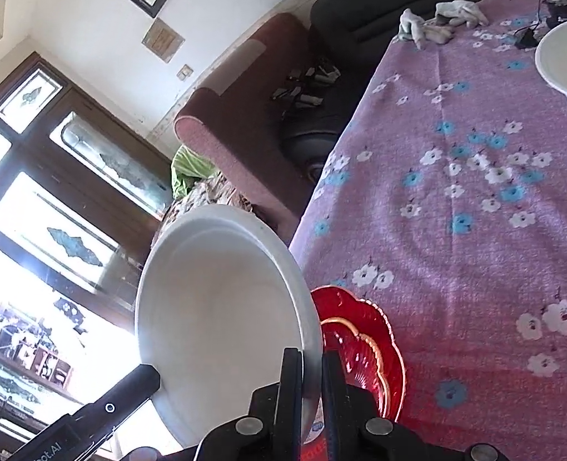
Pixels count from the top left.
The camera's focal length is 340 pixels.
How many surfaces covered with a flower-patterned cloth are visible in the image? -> There is one surface covered with a flower-patterned cloth.
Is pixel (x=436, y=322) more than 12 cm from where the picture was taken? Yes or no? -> Yes
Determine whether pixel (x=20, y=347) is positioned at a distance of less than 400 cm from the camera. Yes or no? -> Yes
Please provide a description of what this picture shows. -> The picture shows a black gripper at a round white dish beside red dishware with scalloped edges on a purple floral cloth, with upholstered seating and bright windows in the background.
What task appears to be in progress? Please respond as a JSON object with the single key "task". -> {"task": "handling a round white dish with the gripper"}
